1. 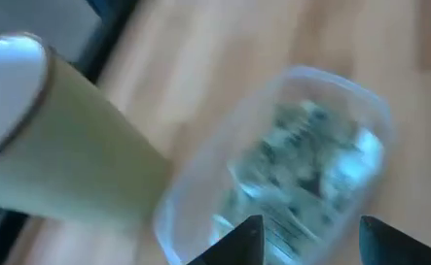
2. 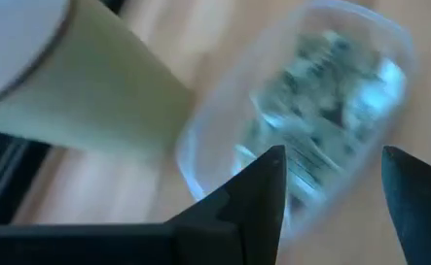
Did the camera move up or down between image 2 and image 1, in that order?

Up

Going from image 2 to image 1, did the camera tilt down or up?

Up

